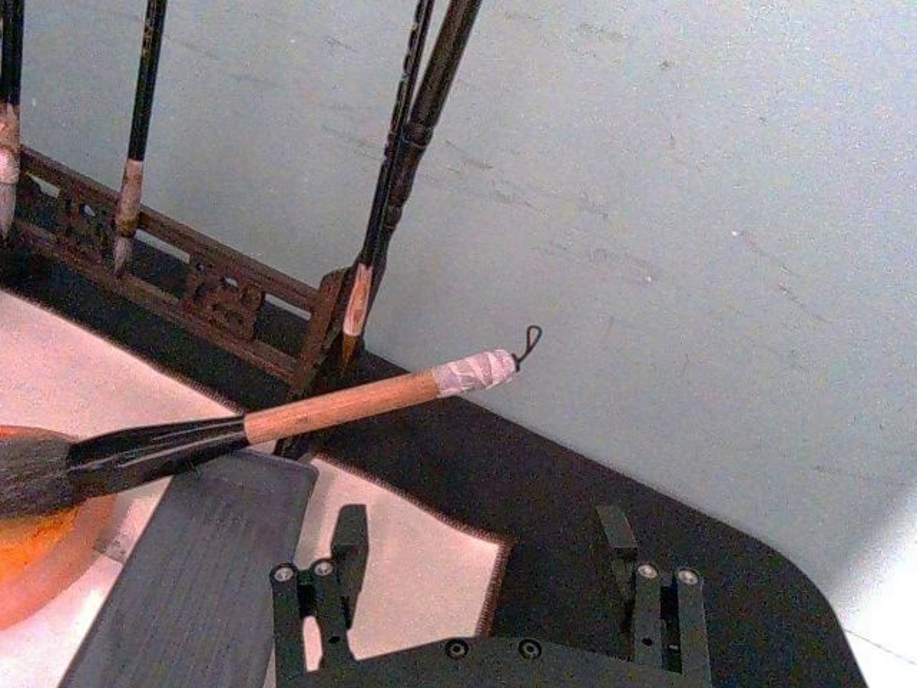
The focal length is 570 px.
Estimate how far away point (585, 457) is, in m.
0.460
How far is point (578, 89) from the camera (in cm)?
38.2
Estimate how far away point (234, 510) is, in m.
0.236
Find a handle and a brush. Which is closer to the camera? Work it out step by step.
Handle: at (482, 371), depth ≈ 23.2 cm
Brush: at (132, 185), depth ≈ 29.9 cm
Compare the depths: 23.2 < 29.9
Closer to the camera: handle
